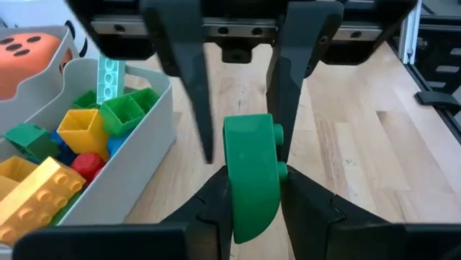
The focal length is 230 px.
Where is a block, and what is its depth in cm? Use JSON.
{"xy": [251, 180], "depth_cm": 9.0}
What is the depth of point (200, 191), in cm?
7.8
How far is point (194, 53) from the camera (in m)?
0.113
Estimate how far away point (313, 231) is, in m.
0.068
